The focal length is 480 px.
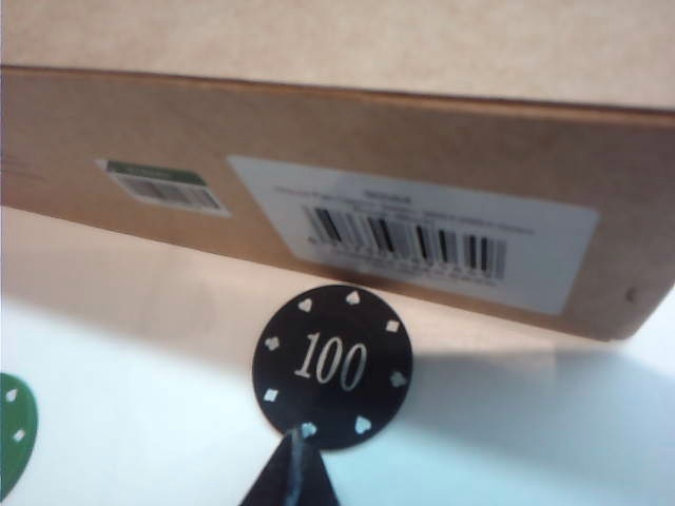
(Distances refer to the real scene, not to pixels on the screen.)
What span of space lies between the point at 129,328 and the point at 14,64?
73 mm

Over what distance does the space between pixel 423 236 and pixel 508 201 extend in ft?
0.066

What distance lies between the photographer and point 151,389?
0.400ft

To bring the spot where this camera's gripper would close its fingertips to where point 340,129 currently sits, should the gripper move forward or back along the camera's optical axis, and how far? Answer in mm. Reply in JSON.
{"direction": "back", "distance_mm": 30}

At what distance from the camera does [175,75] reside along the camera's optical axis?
69 millimetres

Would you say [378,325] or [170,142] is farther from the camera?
[378,325]

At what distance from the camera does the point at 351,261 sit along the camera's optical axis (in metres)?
0.107

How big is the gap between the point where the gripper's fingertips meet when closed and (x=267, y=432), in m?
0.018

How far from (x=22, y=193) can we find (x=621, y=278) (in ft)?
0.512

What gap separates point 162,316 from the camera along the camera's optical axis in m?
0.130

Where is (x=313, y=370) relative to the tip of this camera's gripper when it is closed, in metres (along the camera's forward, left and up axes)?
(0.017, -0.002, 0.009)

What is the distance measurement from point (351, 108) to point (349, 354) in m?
0.067

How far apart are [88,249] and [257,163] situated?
92mm

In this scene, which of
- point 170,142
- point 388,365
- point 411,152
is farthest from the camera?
point 388,365

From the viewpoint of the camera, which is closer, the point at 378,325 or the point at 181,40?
the point at 181,40

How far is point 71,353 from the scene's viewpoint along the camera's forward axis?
133 millimetres

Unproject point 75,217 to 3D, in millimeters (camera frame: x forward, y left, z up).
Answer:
(148, 82, 10)

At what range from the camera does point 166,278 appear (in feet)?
0.445

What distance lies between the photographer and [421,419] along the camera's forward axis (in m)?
0.104

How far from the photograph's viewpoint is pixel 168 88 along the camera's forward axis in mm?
71

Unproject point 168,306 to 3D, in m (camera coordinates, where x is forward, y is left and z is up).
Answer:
(0.132, 0.048, -0.015)

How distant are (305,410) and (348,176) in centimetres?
6.0

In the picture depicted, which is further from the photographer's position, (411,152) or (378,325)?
(378,325)

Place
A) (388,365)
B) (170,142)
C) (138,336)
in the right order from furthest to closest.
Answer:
(138,336), (388,365), (170,142)

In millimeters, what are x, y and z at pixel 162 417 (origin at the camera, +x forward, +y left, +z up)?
(118, 44, -41)

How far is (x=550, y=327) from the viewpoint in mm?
103

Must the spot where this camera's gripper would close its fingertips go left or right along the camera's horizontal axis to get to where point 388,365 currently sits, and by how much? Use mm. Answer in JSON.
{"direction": "right", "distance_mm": 19}
